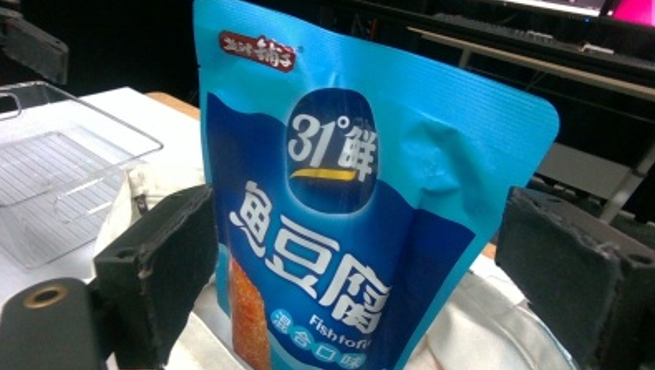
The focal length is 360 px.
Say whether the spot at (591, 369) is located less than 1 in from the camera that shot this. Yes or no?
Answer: no
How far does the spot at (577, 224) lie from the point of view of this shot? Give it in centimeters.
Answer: ~7.6 cm
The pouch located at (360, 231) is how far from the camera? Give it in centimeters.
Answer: ~17.8 cm
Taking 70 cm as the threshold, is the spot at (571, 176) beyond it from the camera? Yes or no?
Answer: yes
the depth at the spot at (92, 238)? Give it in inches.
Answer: ~14.4 in
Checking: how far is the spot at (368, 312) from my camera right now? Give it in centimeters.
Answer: ~17.5 cm
